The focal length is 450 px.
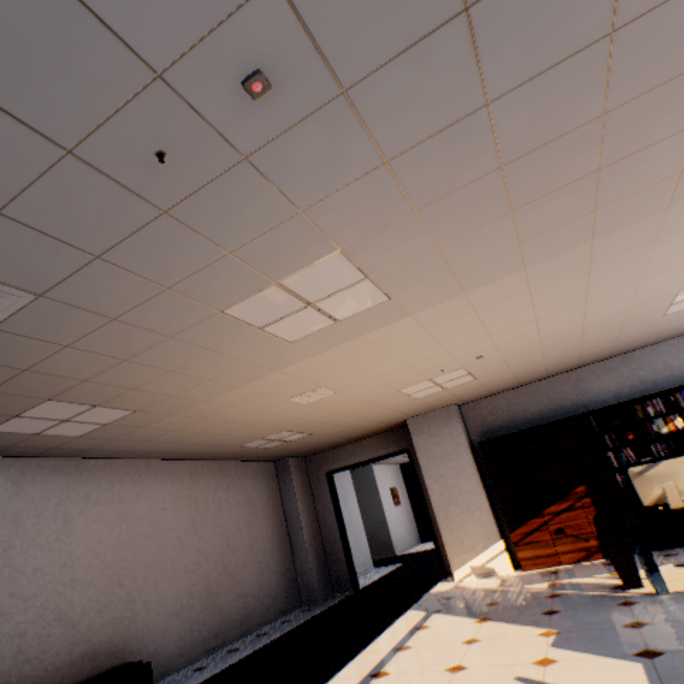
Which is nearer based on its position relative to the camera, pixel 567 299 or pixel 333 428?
pixel 567 299

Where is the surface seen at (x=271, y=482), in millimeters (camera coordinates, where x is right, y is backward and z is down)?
(-1595, -9758, 3101)

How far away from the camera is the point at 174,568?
6.62 metres

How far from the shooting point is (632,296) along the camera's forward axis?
534 centimetres

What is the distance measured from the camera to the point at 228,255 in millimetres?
2645

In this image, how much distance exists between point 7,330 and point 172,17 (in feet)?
7.42

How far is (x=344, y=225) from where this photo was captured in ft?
8.82

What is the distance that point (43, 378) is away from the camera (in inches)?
136

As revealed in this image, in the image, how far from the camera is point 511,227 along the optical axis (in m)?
3.22

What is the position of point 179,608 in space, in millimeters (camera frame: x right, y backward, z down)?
(-2447, -6422, 3978)

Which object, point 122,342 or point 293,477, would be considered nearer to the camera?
point 122,342

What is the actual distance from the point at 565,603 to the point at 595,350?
3.83 meters

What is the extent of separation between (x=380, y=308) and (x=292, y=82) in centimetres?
229

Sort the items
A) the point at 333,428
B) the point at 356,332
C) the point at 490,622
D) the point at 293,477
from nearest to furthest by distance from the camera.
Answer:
the point at 356,332
the point at 490,622
the point at 333,428
the point at 293,477

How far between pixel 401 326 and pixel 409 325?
86 millimetres

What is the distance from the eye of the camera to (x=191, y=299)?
2974 mm

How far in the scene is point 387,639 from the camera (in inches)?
212

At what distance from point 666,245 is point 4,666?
7536mm

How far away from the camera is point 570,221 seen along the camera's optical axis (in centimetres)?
336

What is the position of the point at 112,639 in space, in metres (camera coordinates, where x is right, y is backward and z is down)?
(-2.92, -5.37, 3.77)

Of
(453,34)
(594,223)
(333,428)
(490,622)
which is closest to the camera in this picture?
(453,34)

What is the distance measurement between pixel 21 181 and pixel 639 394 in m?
8.94

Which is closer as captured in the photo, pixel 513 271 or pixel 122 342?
pixel 122 342
